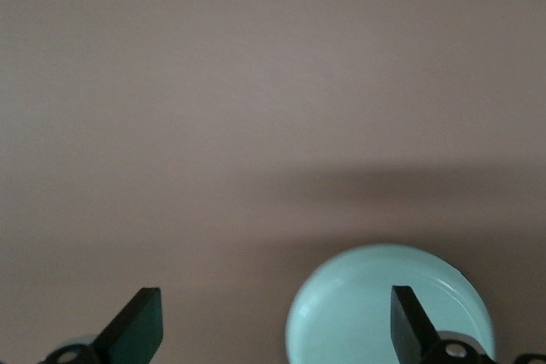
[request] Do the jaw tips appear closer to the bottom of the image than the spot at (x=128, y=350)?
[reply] no
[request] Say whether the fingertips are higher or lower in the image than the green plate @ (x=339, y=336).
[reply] higher
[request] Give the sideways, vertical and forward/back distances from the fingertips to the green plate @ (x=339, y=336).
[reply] 0.043 meters right, 0.114 meters down and 0.158 meters forward
